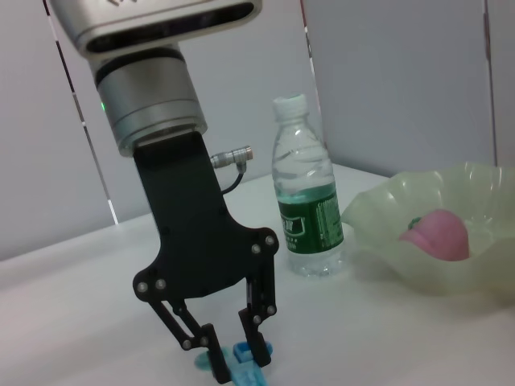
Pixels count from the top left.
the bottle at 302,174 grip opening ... 2.2 inches
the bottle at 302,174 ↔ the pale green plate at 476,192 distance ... 8.0 inches
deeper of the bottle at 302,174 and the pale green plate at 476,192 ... the pale green plate
